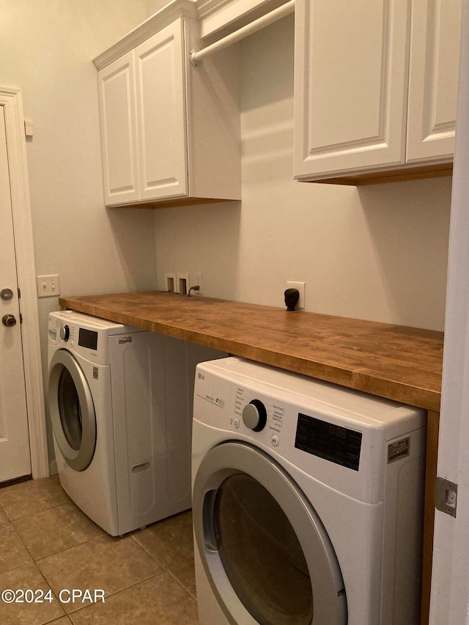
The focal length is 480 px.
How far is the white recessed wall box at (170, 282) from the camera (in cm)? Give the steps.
Endpoints: (171, 273), (172, 292)
True span ≈ 12.1 cm
Span in pixels = √((172 − 171)² + (292 − 273)²) = 19 px
Depth = focal length × true span / span in pixels = 480 × 12.1 / 19 = 305.7 cm
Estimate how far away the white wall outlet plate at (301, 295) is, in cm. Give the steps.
Endpoints: (299, 281), (299, 309)
True span ≈ 12.5 cm
Span in pixels = 309 − 281 = 28 px
Depth = focal length × true span / span in pixels = 480 × 12.5 / 28 = 214.3 cm
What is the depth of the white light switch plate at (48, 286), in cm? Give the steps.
Endpoints: (48, 274), (48, 297)
True span ≈ 12.7 cm
Span in pixels = 297 − 274 = 23 px
Depth = focal length × true span / span in pixels = 480 × 12.7 / 23 = 265.0 cm
